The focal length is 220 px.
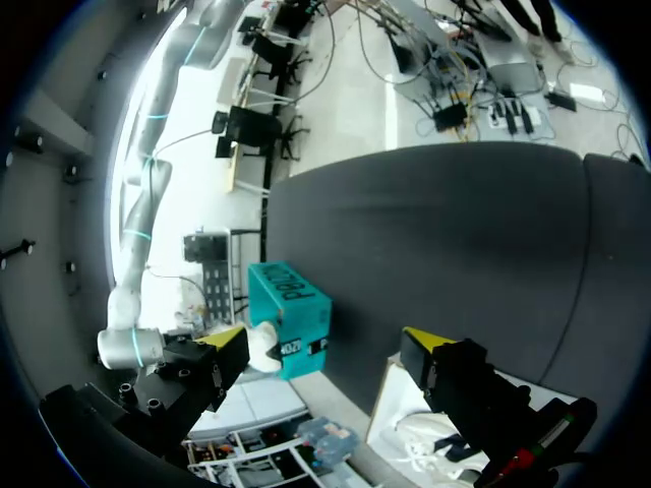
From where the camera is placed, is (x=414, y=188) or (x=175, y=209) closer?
(x=414, y=188)

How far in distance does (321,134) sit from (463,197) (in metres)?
2.039

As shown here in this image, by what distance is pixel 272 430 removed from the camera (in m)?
2.179

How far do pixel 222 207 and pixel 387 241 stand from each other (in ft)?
9.892

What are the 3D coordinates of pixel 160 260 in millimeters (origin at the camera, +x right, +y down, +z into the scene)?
(-2468, 157, 2480)

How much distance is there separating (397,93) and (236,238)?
2860 millimetres

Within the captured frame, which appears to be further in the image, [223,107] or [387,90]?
[223,107]

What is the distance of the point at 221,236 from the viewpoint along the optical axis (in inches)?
102.92

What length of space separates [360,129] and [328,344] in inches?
61.62

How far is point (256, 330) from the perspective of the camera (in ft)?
1.268

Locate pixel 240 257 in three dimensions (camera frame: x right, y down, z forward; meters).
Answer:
(-1.355, 0.119, 3.181)

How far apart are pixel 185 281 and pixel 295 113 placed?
9.121ft

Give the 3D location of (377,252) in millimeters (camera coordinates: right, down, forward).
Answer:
(113, 6, 470)

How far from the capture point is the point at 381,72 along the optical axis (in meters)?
1.245

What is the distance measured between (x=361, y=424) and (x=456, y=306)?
2092 mm

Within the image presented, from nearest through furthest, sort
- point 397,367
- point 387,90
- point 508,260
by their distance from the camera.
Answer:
point 508,260, point 397,367, point 387,90

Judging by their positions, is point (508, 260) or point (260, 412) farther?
point (260, 412)

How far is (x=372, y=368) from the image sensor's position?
484mm

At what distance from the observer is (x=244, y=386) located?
2737 millimetres

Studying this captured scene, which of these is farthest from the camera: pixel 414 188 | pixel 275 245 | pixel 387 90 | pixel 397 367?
pixel 387 90

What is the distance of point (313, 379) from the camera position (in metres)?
2.344

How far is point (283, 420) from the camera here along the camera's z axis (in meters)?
2.294

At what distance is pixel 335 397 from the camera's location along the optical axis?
1.973 metres
